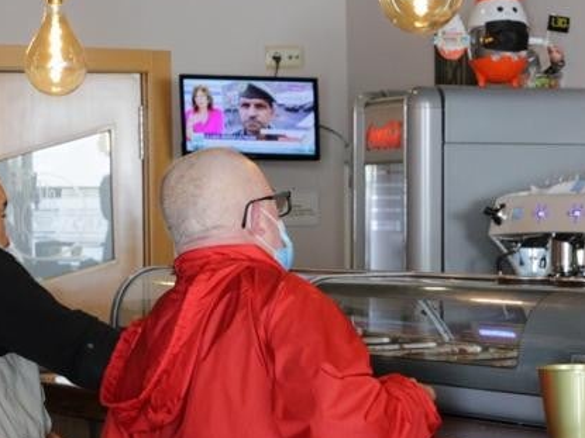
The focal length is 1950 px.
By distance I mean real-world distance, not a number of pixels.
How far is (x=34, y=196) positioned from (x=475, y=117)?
2150 mm

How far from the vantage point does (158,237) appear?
813 cm

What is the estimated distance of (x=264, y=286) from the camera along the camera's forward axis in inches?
119

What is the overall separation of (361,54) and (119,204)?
121 cm

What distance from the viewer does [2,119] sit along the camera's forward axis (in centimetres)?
787

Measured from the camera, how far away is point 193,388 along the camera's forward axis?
302cm

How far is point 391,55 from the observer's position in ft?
26.4

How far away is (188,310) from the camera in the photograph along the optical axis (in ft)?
9.95

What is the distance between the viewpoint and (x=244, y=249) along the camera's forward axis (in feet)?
10.1

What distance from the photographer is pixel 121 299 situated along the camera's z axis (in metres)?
4.88

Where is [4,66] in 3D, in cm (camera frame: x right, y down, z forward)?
(-114, -61, 781)

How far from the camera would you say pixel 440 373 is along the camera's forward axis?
11.8ft

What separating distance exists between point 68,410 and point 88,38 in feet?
11.6

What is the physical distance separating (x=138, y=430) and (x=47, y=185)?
4870 millimetres

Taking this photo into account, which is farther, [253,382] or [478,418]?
[478,418]

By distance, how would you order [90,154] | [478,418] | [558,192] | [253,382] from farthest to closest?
[90,154] → [558,192] → [478,418] → [253,382]

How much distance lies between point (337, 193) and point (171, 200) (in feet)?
17.2

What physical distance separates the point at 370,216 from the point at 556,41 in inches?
36.5

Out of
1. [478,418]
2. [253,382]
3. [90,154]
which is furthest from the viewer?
[90,154]

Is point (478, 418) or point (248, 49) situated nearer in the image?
point (478, 418)

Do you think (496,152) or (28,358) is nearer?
(28,358)

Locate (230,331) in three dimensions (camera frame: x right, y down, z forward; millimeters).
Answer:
(-95, 172, 2991)

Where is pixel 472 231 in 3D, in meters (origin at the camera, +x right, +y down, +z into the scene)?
(0.62, 0.04, 6.70)
